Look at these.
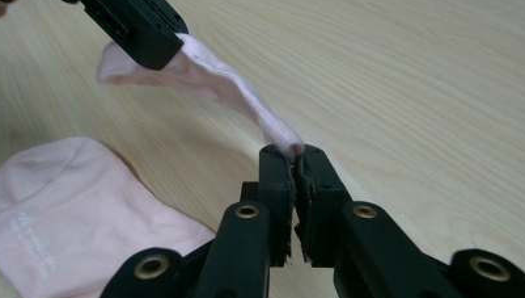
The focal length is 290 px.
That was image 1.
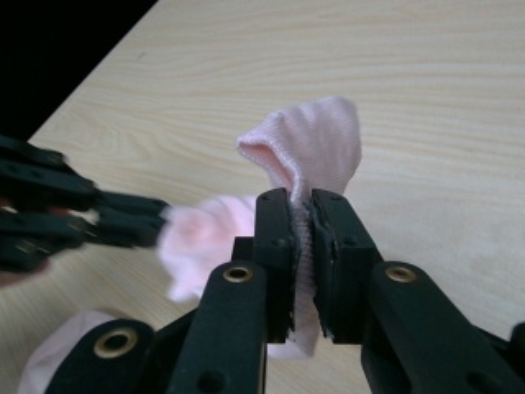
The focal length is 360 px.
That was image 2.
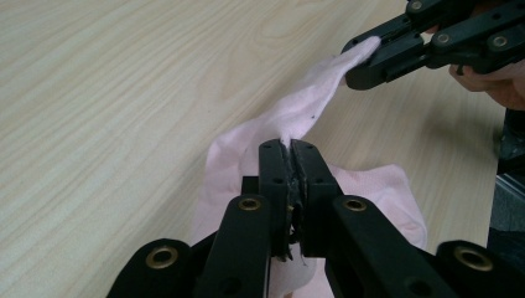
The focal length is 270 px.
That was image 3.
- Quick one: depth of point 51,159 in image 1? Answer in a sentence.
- It's roughly 19.8 cm from the lens.
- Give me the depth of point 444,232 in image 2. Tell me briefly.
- 17.1 cm from the camera.
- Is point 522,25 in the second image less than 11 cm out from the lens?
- no
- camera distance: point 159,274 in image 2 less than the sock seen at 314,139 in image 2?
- no
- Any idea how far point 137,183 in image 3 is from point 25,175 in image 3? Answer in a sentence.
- That's roughly 6.2 cm.
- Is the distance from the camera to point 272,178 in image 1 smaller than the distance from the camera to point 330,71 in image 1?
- yes
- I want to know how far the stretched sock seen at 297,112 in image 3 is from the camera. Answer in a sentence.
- It's about 10.6 cm away.
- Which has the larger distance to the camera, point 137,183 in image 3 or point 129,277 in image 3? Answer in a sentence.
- My answer is point 137,183 in image 3.
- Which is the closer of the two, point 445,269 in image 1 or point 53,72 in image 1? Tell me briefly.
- Going with point 445,269 in image 1.
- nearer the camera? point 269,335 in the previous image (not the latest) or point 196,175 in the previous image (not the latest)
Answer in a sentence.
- Point 269,335 in the previous image (not the latest) is in front.
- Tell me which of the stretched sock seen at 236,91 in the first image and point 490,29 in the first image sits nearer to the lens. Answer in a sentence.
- It's the stretched sock seen at 236,91 in the first image.
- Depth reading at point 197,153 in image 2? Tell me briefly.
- 30.1 cm from the camera.
